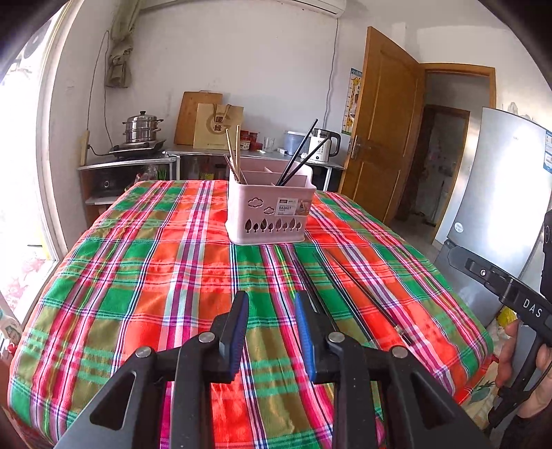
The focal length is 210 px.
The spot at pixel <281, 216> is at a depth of 0.376 m.
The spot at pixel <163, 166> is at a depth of 1.114 m.
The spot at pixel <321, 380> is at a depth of 0.062 m.
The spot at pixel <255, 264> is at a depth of 0.331 m.
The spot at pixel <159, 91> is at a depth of 1.164 m.
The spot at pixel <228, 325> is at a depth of 0.089 m.
